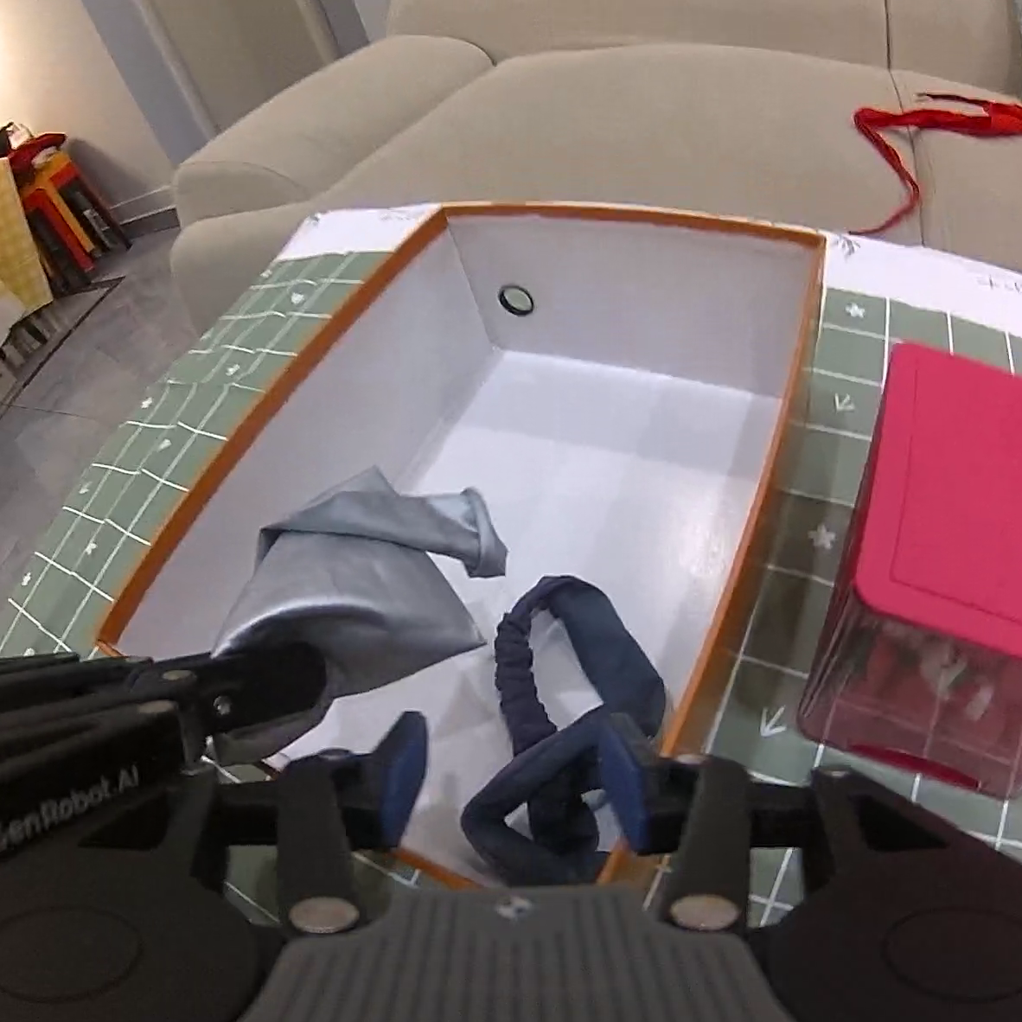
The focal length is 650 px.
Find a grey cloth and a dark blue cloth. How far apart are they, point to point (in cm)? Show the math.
Grey cloth: at (345, 579), depth ~ 16.9 cm
Dark blue cloth: at (552, 770), depth ~ 22.3 cm
Offset in the image plane ~ 9.0 cm
Depth offset = 22.3 - 16.9 = 5.4 cm
Straight-line distance = sqrt(offset in the image plane**2 + depth offset**2) = sqrt(9.0**2 + 5.4**2) = 10.5 cm
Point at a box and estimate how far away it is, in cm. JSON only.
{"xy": [999, 630], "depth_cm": 13.9}
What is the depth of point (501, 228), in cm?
32.1
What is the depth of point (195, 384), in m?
0.50
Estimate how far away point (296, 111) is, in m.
0.78
